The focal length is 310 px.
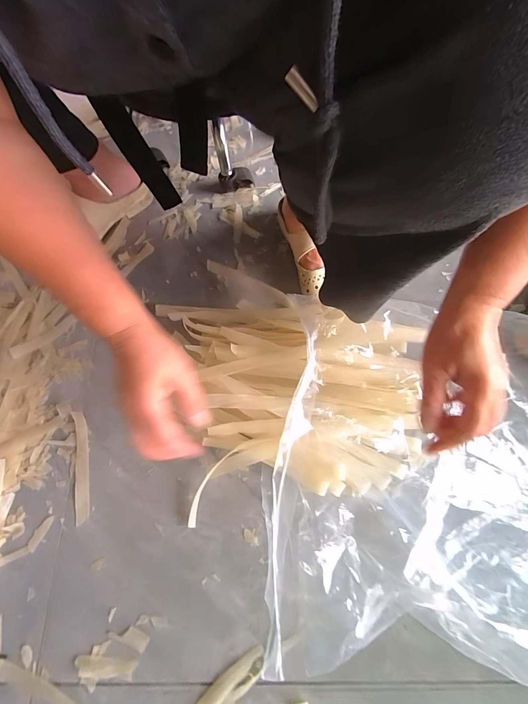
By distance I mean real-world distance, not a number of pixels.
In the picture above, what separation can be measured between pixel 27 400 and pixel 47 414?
4.0cm

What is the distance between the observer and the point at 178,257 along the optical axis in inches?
29.91

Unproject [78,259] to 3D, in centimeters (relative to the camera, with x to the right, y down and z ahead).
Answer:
(-16.2, -8.1, 27.1)

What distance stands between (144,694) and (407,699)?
277 mm

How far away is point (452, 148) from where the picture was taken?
127 millimetres

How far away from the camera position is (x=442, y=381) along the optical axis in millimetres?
271

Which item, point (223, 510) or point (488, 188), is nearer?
point (488, 188)

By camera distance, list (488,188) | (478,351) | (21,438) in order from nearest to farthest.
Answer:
(488,188) → (478,351) → (21,438)

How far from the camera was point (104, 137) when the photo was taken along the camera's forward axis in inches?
19.55

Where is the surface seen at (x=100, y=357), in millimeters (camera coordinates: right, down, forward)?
(-257, 8, 486)

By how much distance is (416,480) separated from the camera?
0.37 metres

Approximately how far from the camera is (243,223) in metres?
0.56

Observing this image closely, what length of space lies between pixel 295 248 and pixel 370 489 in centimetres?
35.1

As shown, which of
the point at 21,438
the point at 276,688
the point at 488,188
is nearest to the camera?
the point at 488,188

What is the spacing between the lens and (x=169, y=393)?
0.996 ft

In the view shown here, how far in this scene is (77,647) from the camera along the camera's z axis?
349 millimetres

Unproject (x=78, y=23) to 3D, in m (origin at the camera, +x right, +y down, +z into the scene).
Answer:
(-0.088, -0.155, 0.147)

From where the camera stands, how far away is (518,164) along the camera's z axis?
12.9cm

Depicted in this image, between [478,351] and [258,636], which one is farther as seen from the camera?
[258,636]

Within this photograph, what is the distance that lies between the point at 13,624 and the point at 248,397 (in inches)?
14.94

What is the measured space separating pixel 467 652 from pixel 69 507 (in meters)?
0.46

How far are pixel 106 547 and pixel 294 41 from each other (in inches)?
19.96
